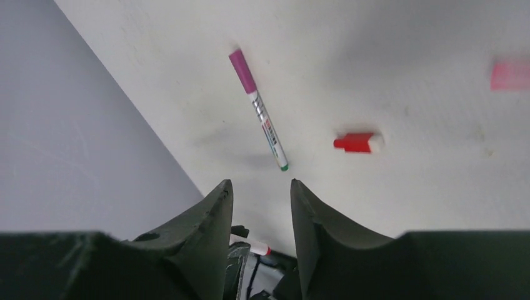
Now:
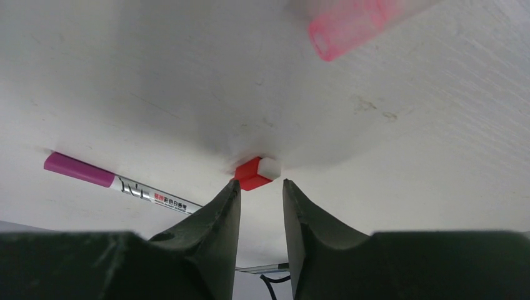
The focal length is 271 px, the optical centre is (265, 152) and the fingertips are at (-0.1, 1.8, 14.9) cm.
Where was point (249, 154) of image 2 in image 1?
[370, 127]
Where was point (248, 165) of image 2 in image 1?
[360, 136]
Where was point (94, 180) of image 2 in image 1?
[244, 83]
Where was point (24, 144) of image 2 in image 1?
[228, 34]
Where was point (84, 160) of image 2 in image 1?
[249, 65]
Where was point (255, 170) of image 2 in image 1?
[365, 139]
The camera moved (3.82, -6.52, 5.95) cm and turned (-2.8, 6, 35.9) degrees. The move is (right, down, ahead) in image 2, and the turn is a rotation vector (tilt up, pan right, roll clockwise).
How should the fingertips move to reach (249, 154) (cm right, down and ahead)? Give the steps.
In image 1: (370, 127)
Lens distortion: small
Corrected for the turn = (370, 127) rotated by (2.8, -6, -35.9) degrees = (304, 68)
Parallax in y = 68 − 154 = -86 px
Pixels from centre = 68 − 152 = -84 px
Depth = (focal length × move down − pixels from centre × move ahead) / parallax = (271 × (-6.52) − (-84) × 5.95) / (-86) = (-1766.92 − (-499.8)) / (-86) = -1267.12 / (-86) = 14.7 cm
Right of the camera = (x − centre x) × depth / focal length = (249 − 265) × 14.7 / 271 = -0.9 cm
Down from the camera = (y − centre y) × depth / focal length = (154 − 152) × 14.7 / 271 = 0.1 cm
From the fingertips = (right, down, depth) − fingertips = (-0.9, 0.1, 14.7) − (-0.1, 1.8, 14.9) = (-0.8, -1.7, -0.2) cm
Between the fingers? maybe
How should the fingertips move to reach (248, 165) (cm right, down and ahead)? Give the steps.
In image 1: (360, 136)
Lens distortion: small
Corrected for the turn = (360, 136) rotated by (2.8, -6, -35.9) degrees = (301, 81)
Parallax in y = 81 − 165 = -84 px
Pixels from centre = 81 − 152 = -71 px
Depth = (focal length × move down − pixels from centre × move ahead) / parallax = (271 × (-6.52) − (-71) × 5.95) / (-84) = (-1766.92 − (-422.45)) / (-84) = -1344.47 / (-84) = 16.0 cm
Right of the camera = (x − centre x) × depth / focal length = (248 − 265) × 16.0 / 271 = -1.0 cm
Down from the camera = (y − centre y) × depth / focal length = (165 − 152) × 16.0 / 271 = 0.8 cm
From the fingertips = (right, down, depth) − fingertips = (-1.0, 0.8, 16.0) − (-0.1, 1.8, 14.9) = (-0.9, -1.0, 1.1) cm
Between the fingers? no
